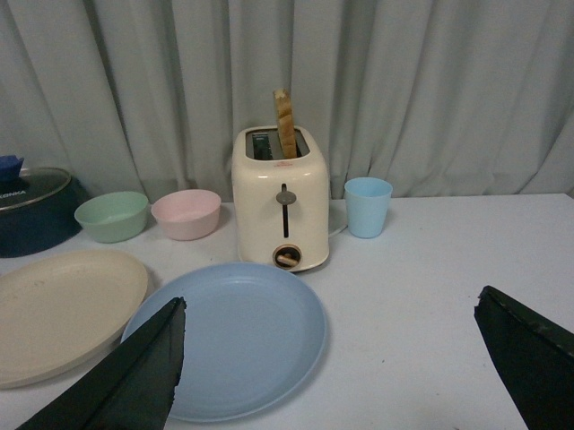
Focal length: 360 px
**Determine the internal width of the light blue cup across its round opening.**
0.066 m

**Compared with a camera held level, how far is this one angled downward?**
30°

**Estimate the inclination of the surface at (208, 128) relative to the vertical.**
5°

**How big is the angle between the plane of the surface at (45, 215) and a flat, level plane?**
86°

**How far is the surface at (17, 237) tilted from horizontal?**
81°

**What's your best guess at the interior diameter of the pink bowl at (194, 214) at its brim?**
0.100 m

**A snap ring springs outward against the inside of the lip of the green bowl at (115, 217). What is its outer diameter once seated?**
0.103 m

